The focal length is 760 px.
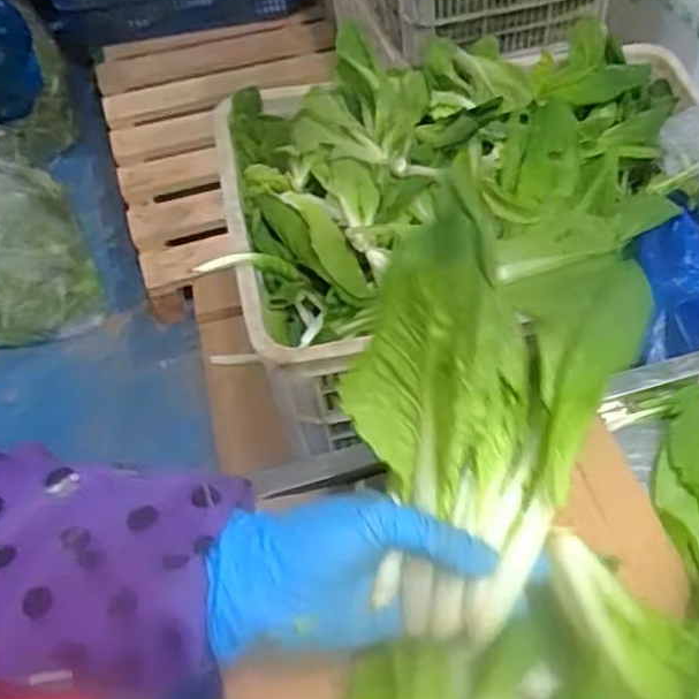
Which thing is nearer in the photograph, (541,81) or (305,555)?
(305,555)

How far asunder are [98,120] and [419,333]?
1.681 m

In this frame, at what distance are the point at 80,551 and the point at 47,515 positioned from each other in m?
0.020

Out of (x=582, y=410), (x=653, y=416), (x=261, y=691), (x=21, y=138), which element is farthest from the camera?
(x=21, y=138)

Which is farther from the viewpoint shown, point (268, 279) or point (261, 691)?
point (268, 279)

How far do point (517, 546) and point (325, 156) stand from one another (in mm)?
578

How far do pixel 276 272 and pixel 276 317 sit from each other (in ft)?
0.163

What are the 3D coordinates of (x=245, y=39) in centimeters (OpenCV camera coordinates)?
(-22.6, -73.8, 192.0)

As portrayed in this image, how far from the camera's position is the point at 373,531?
0.345 metres

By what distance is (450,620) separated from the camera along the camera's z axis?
1.185 feet

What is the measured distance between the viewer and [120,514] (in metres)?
0.353

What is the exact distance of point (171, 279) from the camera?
1.531 meters

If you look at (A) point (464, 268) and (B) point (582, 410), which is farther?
(B) point (582, 410)

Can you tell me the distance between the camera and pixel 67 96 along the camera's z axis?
1.854m

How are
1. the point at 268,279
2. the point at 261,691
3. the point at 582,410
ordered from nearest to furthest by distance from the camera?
the point at 582,410, the point at 261,691, the point at 268,279

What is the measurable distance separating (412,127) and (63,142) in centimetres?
123.7

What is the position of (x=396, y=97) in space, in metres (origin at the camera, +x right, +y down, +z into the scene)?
(0.059, -0.277, 0.850)

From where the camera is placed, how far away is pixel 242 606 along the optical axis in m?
0.343

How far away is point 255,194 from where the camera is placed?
0.855 metres

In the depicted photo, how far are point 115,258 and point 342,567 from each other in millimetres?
1472

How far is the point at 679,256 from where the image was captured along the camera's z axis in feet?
2.362

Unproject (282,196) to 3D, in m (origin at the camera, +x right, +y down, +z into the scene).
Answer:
(-0.062, -0.159, 0.825)

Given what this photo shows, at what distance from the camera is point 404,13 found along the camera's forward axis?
1292 millimetres
